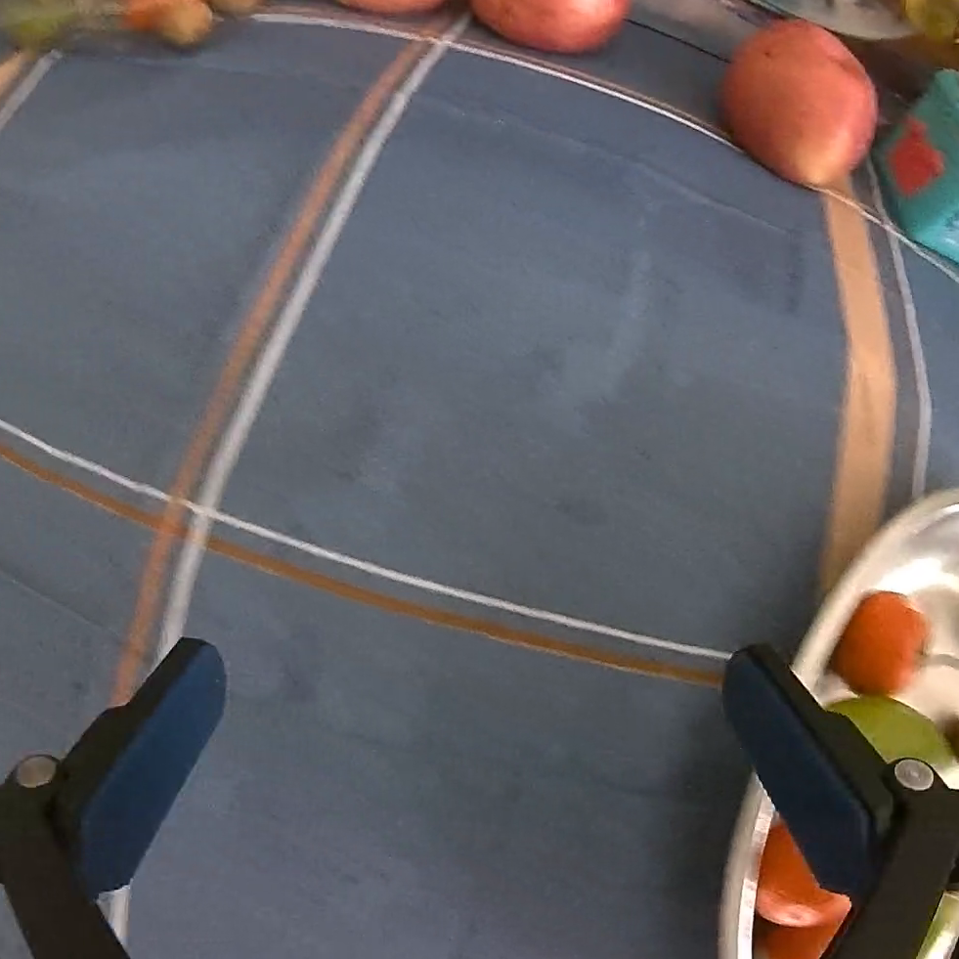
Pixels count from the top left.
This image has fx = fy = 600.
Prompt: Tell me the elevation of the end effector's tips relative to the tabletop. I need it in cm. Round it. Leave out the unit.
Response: 2

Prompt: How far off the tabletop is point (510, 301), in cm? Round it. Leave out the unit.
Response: 0

